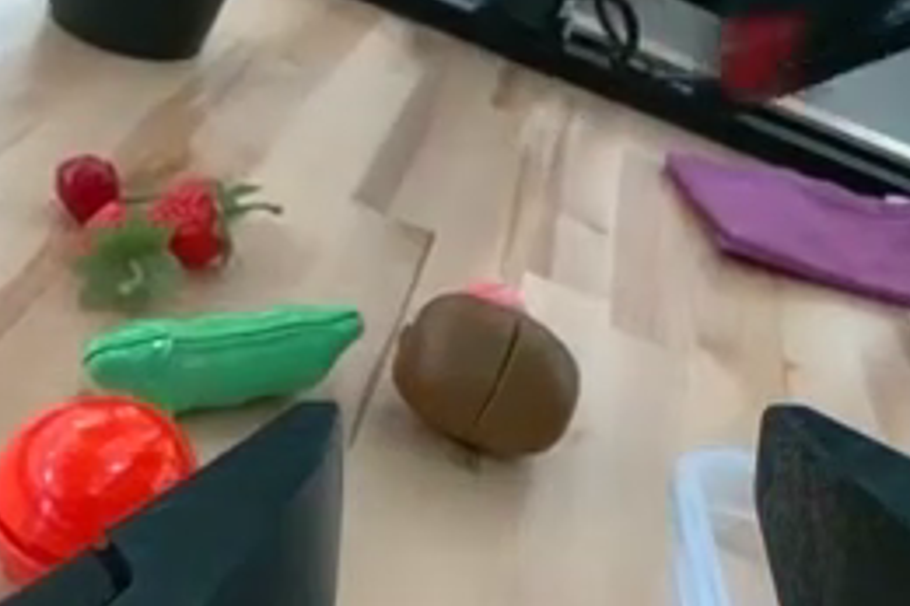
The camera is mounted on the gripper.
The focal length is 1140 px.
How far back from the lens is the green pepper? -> 36.7 centimetres
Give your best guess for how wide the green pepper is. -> 3.0 centimetres
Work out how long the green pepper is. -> 8.5 centimetres
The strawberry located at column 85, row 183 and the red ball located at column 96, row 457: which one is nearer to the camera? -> The red ball
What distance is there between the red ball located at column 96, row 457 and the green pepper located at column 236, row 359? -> 8.6 centimetres
